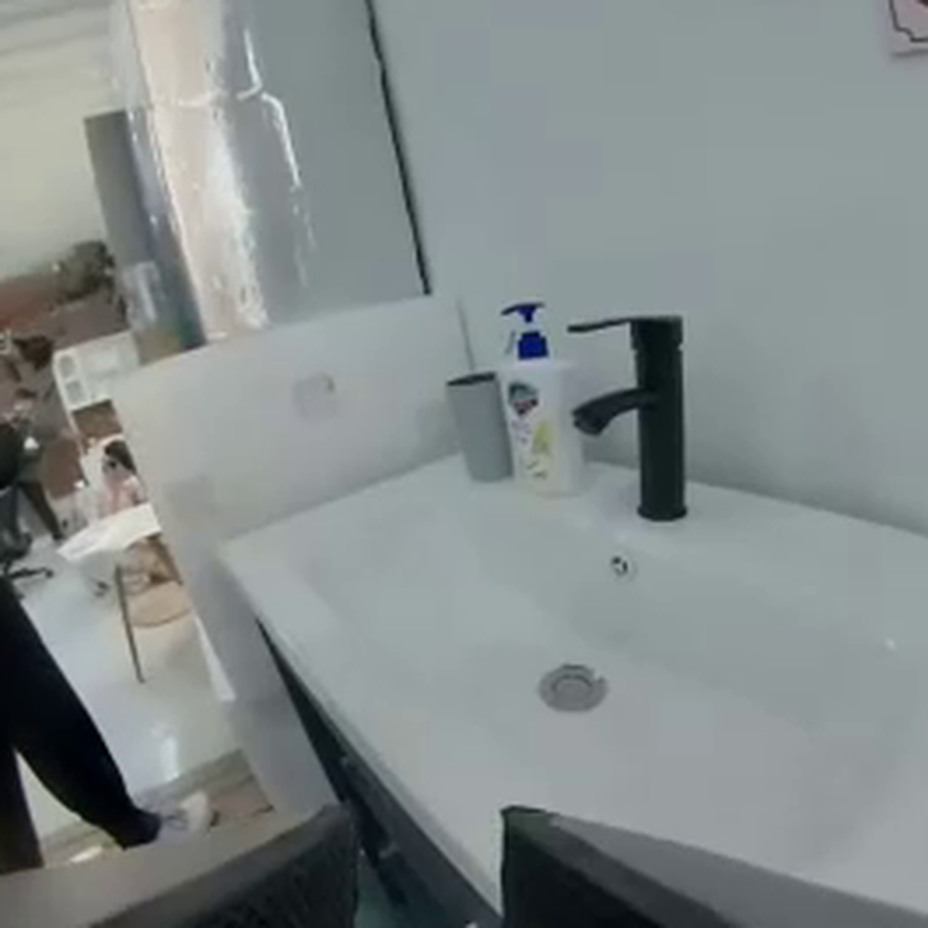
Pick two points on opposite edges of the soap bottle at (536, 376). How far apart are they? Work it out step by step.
Physical size ≈ 20.4 cm
Edges: (527, 302), (552, 493)
Apparent size = √((552 - 527)² + (493 - 302)²) = 193 px
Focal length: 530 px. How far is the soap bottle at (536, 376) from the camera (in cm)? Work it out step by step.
Distance = focal length × physical size / apparent size = 530 × 20.4 / 193 = 56.0 cm
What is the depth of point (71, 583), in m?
3.620
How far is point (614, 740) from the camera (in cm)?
40.4
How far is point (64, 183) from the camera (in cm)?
293.2
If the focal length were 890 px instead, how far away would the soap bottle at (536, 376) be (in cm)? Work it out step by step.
Distance = focal length × physical size / apparent size = 890 × 20.4 / 193 = 94.1 cm
